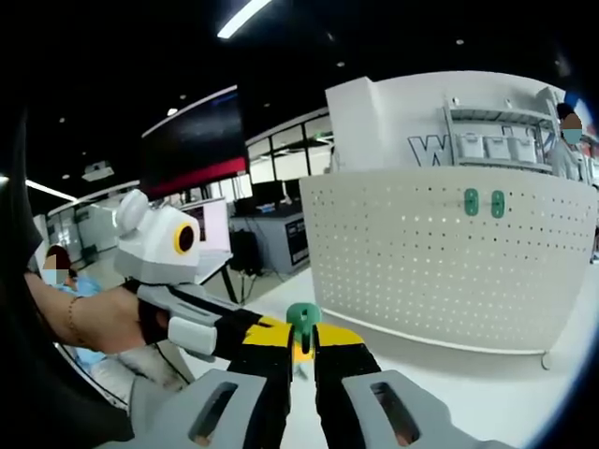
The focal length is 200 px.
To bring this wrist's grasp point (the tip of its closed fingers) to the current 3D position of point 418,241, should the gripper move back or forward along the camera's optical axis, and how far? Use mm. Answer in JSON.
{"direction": "forward", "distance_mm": 189}

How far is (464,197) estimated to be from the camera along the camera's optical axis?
238 mm

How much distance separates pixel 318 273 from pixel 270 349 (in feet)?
1.469

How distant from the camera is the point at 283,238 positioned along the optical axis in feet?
7.880

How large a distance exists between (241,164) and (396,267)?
55.3 centimetres

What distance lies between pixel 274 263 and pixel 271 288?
1.405 ft

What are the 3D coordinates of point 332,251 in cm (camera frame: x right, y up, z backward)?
(6.9, -4.5, -46.1)

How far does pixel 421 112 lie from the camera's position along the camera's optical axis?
6.386 ft

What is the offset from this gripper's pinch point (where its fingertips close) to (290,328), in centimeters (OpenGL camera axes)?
(-1.8, 0.4, 3.2)

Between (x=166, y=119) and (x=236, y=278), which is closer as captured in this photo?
(x=166, y=119)

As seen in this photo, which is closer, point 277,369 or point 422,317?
point 277,369

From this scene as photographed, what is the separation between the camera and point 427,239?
0.304m

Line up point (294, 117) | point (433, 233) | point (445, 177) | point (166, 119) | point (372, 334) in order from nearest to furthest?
point (445, 177) → point (433, 233) → point (372, 334) → point (166, 119) → point (294, 117)

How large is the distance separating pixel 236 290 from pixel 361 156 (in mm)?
2411

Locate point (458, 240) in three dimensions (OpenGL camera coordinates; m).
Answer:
(0.265, -0.015, -0.263)

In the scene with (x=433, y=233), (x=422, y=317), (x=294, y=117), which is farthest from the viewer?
(x=294, y=117)

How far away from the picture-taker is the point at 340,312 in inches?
19.71

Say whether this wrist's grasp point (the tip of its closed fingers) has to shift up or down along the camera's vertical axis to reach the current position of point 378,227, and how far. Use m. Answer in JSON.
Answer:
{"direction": "up", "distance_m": 0.063}

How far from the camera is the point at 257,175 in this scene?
16.609 feet

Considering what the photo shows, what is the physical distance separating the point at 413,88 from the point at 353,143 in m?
1.276

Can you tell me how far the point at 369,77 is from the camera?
2.069 metres

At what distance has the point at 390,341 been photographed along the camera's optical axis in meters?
0.375

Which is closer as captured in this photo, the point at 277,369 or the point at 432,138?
the point at 277,369

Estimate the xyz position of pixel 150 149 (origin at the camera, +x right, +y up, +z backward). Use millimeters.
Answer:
(-688, 373, -637)

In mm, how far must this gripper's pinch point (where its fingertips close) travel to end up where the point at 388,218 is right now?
276

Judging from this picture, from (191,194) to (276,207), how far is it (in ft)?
6.066

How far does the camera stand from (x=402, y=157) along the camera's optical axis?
235.0 cm
